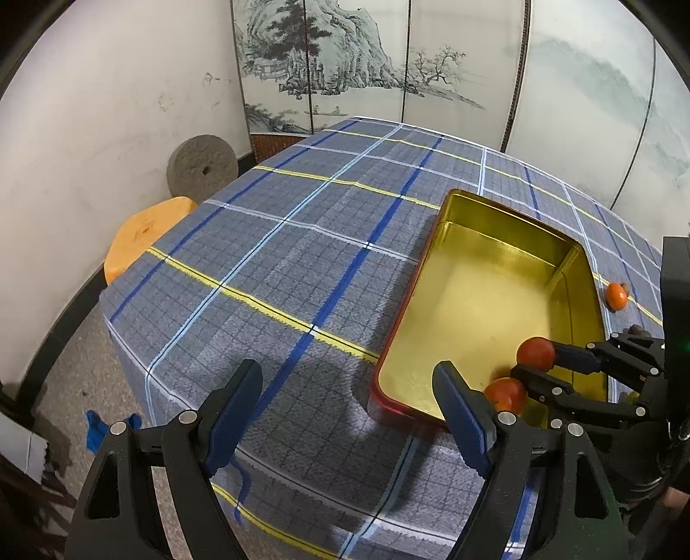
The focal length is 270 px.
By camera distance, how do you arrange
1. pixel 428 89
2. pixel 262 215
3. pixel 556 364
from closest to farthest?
1. pixel 556 364
2. pixel 262 215
3. pixel 428 89

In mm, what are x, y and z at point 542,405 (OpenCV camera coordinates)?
(160, 92, 157)

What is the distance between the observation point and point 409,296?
6.47 inches

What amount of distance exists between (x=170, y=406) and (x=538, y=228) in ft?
1.279

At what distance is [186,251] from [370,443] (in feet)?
0.900

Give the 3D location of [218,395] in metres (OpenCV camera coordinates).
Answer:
(-0.045, 0.037, 0.081)

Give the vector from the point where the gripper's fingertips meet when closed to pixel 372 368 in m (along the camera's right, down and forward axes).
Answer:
(0.020, 0.021, 0.056)

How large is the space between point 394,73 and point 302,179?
944mm

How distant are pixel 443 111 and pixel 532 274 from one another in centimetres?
90.5

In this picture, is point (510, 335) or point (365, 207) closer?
point (510, 335)

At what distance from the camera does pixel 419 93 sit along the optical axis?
0.835 metres

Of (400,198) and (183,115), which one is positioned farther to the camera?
(183,115)

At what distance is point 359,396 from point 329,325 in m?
0.061

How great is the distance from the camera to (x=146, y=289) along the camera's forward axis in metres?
0.232

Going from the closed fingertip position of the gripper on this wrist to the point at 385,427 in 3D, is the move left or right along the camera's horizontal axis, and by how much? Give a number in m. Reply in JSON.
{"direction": "right", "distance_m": 0.027}

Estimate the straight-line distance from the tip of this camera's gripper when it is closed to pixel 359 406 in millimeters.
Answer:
58

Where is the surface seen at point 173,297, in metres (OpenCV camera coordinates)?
(-0.173, 0.006, 0.226)

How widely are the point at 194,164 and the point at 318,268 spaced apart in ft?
4.593

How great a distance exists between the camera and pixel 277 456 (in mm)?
141

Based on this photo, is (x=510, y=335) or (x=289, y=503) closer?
(x=289, y=503)

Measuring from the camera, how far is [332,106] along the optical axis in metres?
1.078

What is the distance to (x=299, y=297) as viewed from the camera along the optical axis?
0.742 ft

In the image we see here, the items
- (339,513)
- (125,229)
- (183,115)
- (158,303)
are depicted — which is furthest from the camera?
(183,115)

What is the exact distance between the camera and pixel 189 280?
0.240m

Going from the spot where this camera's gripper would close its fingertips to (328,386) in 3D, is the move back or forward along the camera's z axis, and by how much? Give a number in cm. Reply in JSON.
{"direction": "forward", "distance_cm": 4.7}

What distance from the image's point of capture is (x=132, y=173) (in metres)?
0.908

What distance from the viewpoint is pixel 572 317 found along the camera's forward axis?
20.1cm
